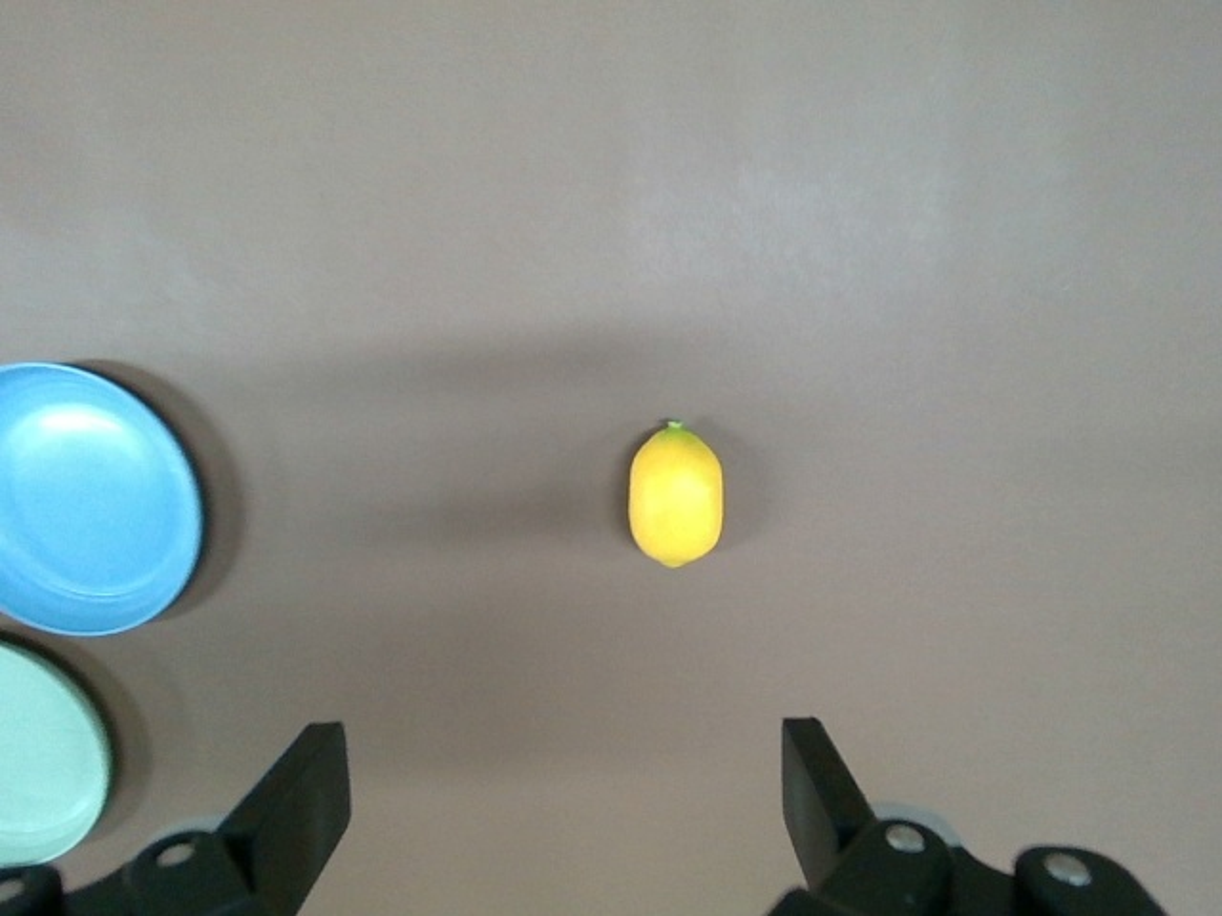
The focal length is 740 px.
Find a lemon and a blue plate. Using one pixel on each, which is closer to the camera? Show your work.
Lemon: pixel (674, 495), depth ≈ 44.6 cm
Blue plate: pixel (88, 499), depth ≈ 52.8 cm
Depths: 44.6 < 52.8
Closer: lemon
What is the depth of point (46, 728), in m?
0.571
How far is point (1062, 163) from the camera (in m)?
0.439
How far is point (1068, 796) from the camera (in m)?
0.530
